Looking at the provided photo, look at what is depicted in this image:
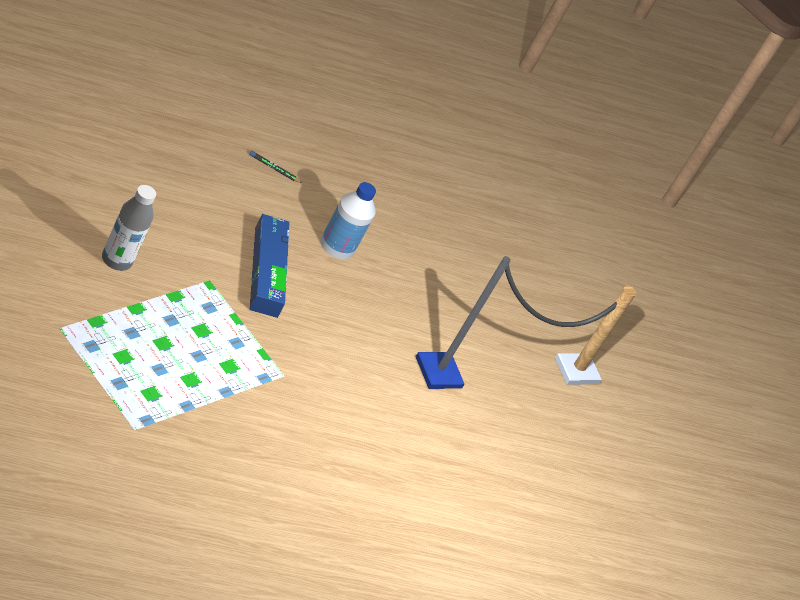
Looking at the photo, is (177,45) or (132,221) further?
(177,45)

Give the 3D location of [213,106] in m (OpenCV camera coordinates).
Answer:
(-0.320, -0.332, 4.179)

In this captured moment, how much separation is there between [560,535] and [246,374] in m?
0.551

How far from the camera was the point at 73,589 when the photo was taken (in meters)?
3.385

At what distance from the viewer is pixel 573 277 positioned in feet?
13.907

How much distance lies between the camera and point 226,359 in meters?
3.790

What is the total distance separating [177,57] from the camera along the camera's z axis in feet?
13.876

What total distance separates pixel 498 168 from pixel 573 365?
1.538 feet

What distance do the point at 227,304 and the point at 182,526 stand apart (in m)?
0.468

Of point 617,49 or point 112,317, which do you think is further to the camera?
point 617,49

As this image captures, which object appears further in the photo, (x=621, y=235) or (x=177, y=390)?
(x=621, y=235)

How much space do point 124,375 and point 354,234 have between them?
0.516 metres

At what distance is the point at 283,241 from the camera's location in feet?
13.009

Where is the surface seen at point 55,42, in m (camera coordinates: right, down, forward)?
(-0.584, -0.437, 4.134)

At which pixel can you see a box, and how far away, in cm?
(269, 266), 391.3 cm

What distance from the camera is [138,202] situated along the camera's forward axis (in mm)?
3746

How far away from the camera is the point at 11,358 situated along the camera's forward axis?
3.624 metres

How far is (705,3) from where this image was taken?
195.80 inches
